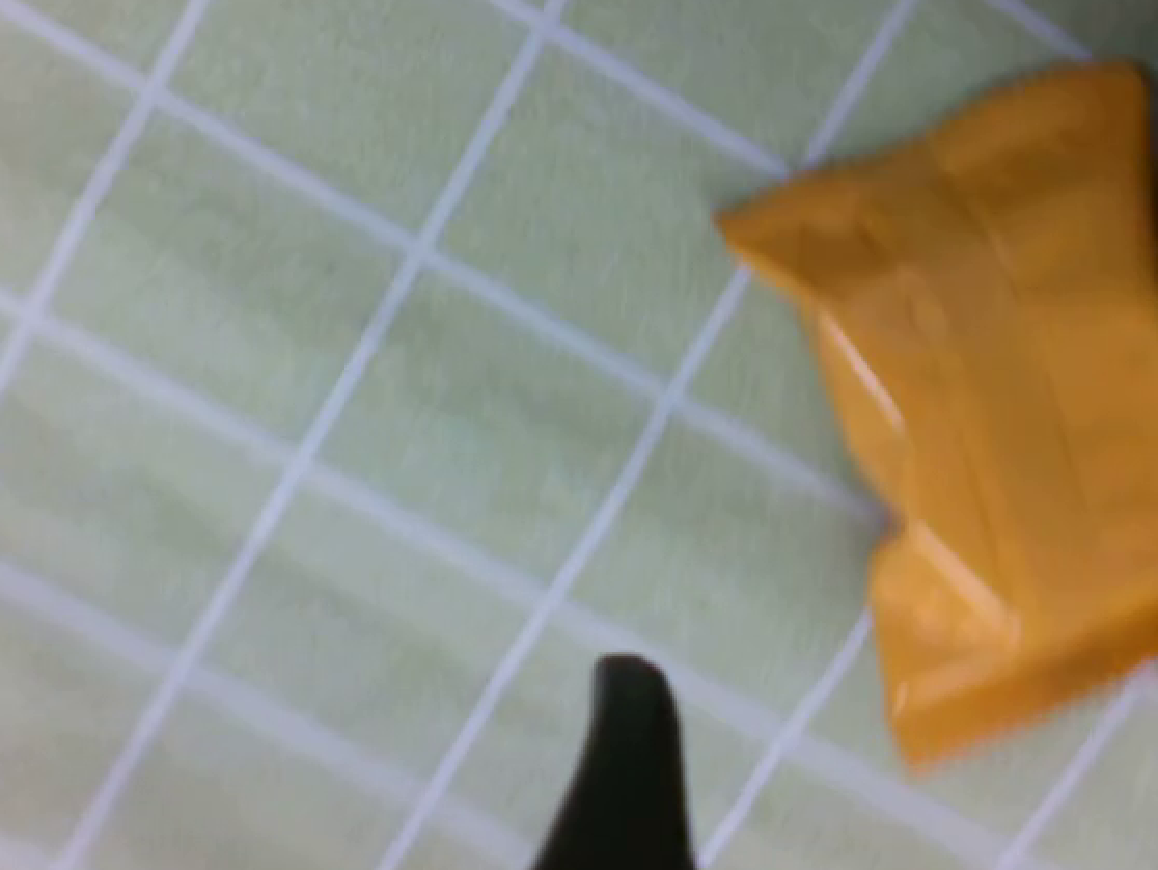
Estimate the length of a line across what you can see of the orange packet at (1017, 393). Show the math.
Real span ≈ 9.0 cm
Edge pixels: (928, 132), (1115, 678)
Apparent span = √((1115 - 928)² + (678 - 132)²) = 577 px
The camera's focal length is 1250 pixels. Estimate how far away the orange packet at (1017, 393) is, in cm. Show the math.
Distance from the camera = focal length × real span / apparent span = 1250 × 9.0 / 577 = 19.5 cm
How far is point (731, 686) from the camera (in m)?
0.218
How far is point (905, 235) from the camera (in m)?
0.194
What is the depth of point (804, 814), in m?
0.223
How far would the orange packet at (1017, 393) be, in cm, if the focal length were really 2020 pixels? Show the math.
Distance from the camera = focal length × real span / apparent span = 2020 × 9.0 / 577 = 31.5 cm
